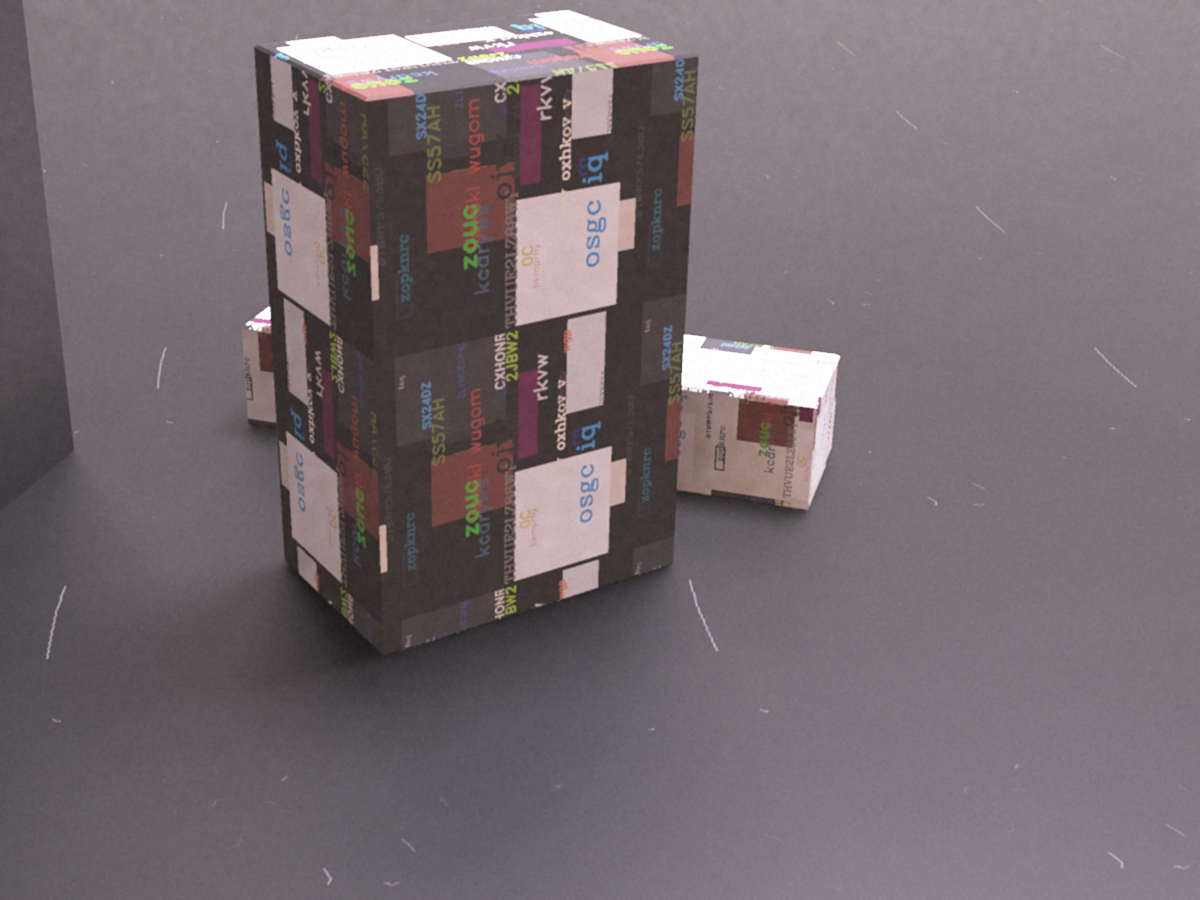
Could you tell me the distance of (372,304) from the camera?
44.8cm

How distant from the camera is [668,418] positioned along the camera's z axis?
522 millimetres

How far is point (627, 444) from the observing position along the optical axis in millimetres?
517

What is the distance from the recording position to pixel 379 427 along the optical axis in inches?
18.27

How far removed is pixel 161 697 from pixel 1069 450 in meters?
0.335

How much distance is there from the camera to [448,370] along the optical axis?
470mm

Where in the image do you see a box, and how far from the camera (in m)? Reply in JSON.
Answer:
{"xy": [476, 312], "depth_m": 0.468}

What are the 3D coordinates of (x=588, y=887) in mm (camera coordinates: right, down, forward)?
(-3, 102, 408)

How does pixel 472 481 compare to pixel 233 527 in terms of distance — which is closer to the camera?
pixel 472 481

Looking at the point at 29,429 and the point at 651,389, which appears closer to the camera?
the point at 651,389

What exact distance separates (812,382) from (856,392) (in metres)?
0.095

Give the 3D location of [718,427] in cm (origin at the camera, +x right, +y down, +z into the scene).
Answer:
(3.9, -0.7, 57.9)

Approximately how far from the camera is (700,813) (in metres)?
0.434

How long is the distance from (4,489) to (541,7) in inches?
32.83

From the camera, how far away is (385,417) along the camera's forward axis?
0.464 meters

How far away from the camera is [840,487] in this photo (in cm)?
59.9

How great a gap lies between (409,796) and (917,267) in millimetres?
450

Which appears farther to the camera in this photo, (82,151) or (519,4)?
(519,4)
